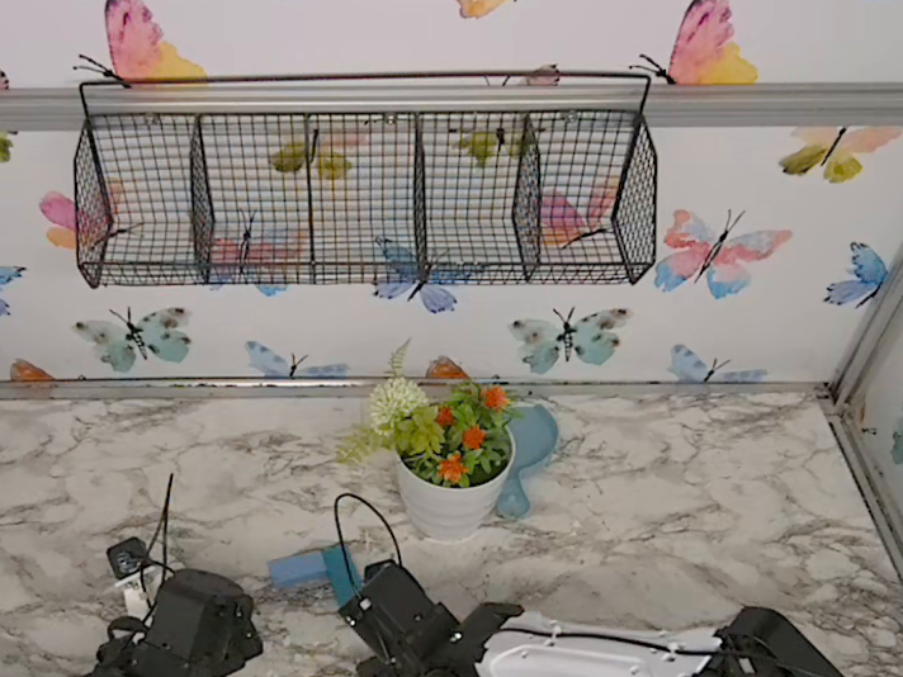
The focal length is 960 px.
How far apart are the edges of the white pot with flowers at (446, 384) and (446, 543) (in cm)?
19.5
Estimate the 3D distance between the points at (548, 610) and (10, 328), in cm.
74.1
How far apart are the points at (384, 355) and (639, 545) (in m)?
0.362
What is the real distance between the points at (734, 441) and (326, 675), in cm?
59.9
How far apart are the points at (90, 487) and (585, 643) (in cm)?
70.0
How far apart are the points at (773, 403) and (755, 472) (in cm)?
12.6
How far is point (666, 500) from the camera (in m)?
1.134
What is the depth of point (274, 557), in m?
1.071
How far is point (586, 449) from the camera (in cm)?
117.5
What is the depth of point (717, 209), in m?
1.083
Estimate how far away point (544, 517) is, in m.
1.112
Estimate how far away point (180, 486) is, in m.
1.139
